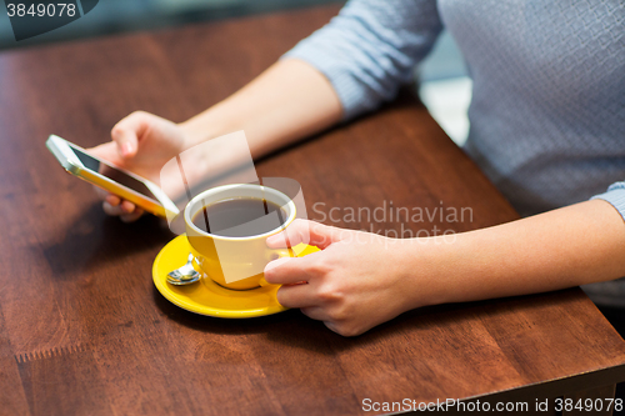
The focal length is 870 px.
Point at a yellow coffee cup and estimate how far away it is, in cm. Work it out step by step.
Position in the image: (240, 249)
Edge pixels: (216, 282), (258, 185)
Size in pixels = √((258 − 216)² + (282 − 185)²) = 106 px
True size ≈ 8.9 cm
Depth = focal length × true size / size in pixels = 870 × 8.9 / 106 = 73.0 cm
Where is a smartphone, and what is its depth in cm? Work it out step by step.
Position in the image: (111, 178)
Edge pixels: (45, 143), (179, 212)
Size in pixels = √((179 − 45)² + (212 − 143)²) = 151 px
True size ≈ 14.1 cm
Depth = focal length × true size / size in pixels = 870 × 14.1 / 151 = 81.2 cm
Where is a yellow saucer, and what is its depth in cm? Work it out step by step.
Position in the image: (211, 290)
Edge pixels: (153, 271), (284, 310)
Size in pixels = √((284 − 153)² + (310 − 271)²) = 137 px
True size ≈ 11.7 cm
Depth = focal length × true size / size in pixels = 870 × 11.7 / 137 = 74.3 cm
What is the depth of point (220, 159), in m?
0.924
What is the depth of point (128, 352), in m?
0.705
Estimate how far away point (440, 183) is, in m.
0.899
